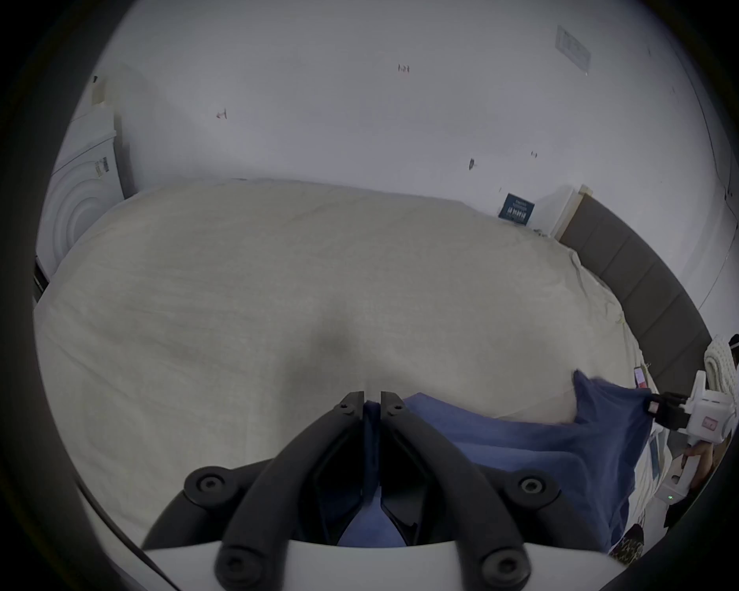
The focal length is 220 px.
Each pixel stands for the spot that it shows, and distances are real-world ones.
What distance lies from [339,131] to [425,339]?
743 mm

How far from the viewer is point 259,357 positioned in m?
0.245

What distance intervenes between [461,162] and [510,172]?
0.782ft

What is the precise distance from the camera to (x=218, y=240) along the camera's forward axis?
1.263 ft

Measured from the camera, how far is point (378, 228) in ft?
1.687

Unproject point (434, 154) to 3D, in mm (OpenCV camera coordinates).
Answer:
(240, -525, 702)

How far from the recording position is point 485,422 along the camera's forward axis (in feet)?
0.687

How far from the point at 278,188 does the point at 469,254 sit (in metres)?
0.604

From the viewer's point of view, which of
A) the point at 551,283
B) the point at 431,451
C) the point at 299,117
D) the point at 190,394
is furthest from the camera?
the point at 299,117

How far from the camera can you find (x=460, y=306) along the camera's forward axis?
37.1 centimetres

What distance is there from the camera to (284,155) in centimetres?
68.7

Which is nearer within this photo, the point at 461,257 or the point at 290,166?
the point at 461,257

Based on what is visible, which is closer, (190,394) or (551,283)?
(190,394)

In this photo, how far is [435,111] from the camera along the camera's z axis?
584 millimetres

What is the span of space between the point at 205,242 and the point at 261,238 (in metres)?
0.127

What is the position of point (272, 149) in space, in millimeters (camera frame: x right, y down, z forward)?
(-362, -544, 667)

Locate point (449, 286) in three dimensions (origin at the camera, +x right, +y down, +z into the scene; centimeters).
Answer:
(15.2, -1.8, 40.5)

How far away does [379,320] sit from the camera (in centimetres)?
31.9

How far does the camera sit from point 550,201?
0.787 meters

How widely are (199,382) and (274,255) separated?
0.252m

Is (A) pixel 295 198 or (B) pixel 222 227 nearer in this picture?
(B) pixel 222 227

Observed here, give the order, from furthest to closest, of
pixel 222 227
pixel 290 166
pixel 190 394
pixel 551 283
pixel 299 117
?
pixel 290 166 > pixel 299 117 > pixel 551 283 > pixel 222 227 > pixel 190 394

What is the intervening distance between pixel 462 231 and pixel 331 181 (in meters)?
0.511
